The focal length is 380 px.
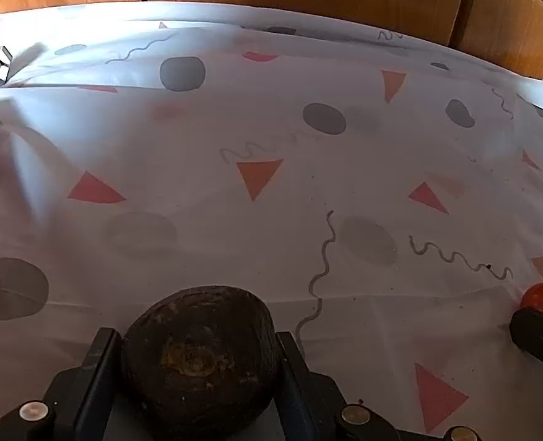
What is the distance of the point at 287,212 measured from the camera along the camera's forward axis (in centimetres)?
17.8

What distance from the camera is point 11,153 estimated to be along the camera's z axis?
0.162 metres

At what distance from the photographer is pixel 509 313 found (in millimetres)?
159

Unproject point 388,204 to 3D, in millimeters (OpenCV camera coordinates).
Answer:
(64, -9, 201)

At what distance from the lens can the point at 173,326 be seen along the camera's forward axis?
9.9 centimetres

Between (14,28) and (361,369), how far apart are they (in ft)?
1.330

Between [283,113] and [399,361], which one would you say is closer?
[399,361]

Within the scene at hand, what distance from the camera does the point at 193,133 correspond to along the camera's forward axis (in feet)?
0.686

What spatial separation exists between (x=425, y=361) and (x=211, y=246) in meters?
0.097

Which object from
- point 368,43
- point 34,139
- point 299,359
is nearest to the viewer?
point 299,359

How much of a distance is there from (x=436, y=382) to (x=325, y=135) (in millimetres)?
161

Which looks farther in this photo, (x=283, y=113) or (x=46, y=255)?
(x=283, y=113)

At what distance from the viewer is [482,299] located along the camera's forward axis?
0.163 m

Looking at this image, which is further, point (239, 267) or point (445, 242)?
point (445, 242)

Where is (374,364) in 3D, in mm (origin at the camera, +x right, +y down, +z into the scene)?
(39, 50, 127)

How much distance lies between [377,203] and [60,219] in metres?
0.156

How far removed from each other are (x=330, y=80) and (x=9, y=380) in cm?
26.3

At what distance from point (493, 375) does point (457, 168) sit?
0.156 m

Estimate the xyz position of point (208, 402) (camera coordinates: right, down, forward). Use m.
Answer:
(-0.015, 0.046, 0.088)

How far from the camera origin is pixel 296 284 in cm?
14.7

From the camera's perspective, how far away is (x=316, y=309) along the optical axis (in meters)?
0.139

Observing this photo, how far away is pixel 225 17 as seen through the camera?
1.145ft

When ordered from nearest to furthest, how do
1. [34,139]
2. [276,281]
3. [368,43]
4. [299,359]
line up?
[299,359] < [276,281] < [34,139] < [368,43]
